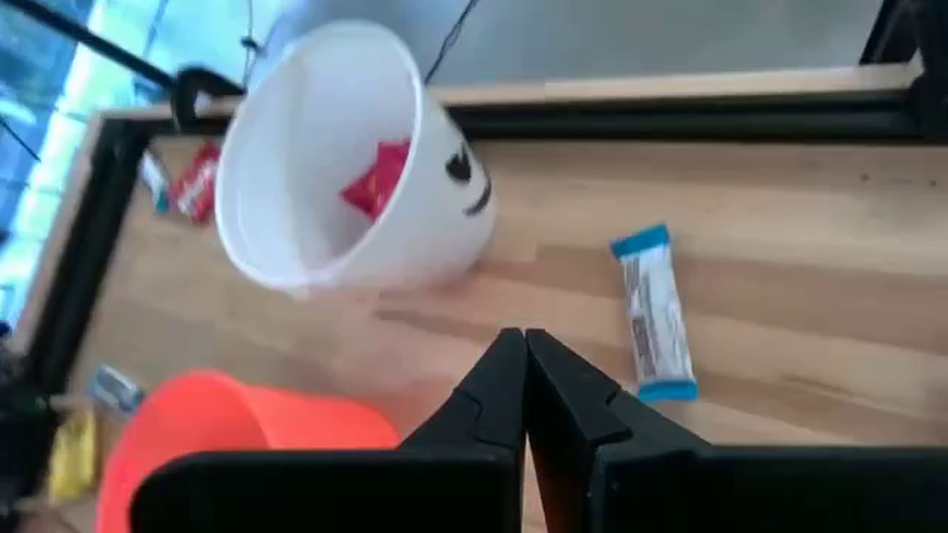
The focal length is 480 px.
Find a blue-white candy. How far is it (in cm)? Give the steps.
Position in the image: (652, 313)
Endpoints: (638, 232), (669, 399)
Span in pixels = √((669 − 638)² + (399 − 232)²) = 170 px
True span ≈ 8.9 cm
Depth = focal length × true span / span in pixels = 480 × 8.9 / 170 = 25.1 cm
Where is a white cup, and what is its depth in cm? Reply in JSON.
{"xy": [348, 165], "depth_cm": 34.5}
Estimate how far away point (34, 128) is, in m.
2.749
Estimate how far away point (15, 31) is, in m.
2.610
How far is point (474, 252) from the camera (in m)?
0.313
